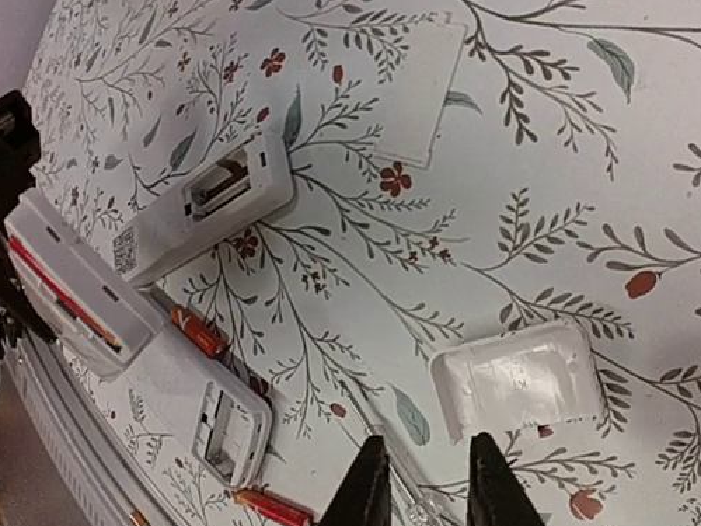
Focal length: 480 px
(1) Does moving the small white battery cover at pixel [518, 382] to the image centre require decreasing its x-coordinate?
Solution: yes
(2) Nudging the small white battery cover at pixel [518, 382] so it sits further from the image's vertical centre line means moving it which way, right or left?
Solution: right
